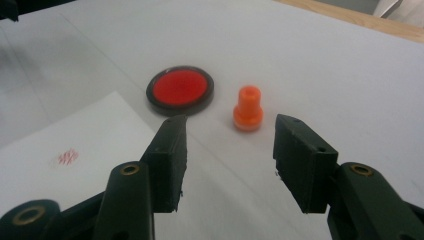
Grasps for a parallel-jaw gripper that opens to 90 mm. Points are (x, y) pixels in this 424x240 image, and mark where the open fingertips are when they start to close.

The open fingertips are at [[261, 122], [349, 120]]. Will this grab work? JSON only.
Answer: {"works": false, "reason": "finger_hits_object"}

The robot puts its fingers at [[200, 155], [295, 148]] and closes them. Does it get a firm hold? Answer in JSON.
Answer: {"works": false, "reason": "misses"}

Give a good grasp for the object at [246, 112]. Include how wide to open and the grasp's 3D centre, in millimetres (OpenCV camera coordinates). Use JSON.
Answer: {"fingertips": [[221, 120], [275, 116]], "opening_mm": 48, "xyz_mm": [32, -1, 191]}

